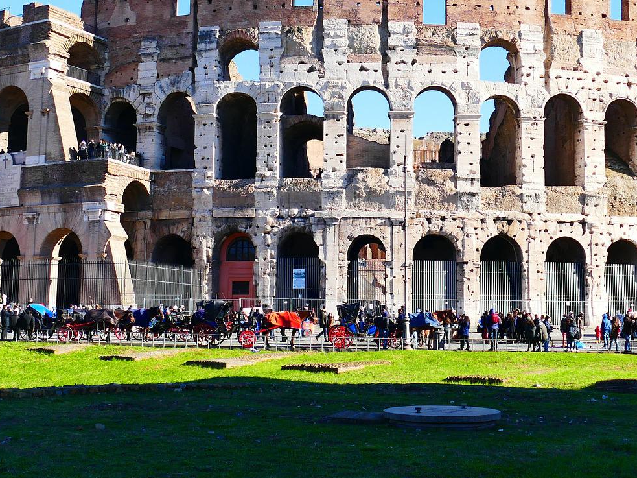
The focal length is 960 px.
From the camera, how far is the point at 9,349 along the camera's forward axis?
919 inches

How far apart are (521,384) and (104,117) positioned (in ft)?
81.5

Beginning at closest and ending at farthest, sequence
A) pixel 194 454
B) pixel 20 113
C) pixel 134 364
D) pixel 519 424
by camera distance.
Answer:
pixel 194 454, pixel 519 424, pixel 134 364, pixel 20 113

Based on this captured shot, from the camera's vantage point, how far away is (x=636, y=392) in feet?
53.3

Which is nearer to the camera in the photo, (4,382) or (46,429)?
(46,429)

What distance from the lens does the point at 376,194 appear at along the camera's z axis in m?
34.1

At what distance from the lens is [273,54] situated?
35.2 m

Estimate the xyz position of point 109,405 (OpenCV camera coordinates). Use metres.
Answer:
(-2.86, 2.27, 13.50)

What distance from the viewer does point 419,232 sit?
3412 centimetres

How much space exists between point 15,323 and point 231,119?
14.0 meters

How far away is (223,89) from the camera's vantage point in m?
35.5

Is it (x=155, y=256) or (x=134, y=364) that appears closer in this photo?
(x=134, y=364)

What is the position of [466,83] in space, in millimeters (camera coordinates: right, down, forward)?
(5386, -5643, 34538)

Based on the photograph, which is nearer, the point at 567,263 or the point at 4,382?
the point at 4,382

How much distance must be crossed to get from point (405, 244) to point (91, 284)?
10682 mm

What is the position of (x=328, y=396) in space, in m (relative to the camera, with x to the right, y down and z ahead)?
(0.16, 2.45, 15.24)

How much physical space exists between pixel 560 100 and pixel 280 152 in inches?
438

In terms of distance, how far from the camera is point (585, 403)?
14.2 m

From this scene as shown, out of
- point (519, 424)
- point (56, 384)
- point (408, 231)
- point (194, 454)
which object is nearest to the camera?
point (194, 454)

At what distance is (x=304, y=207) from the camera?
3431cm

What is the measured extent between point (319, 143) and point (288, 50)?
10375mm

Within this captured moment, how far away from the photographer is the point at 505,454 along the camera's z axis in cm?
948

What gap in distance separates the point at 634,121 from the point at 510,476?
101ft
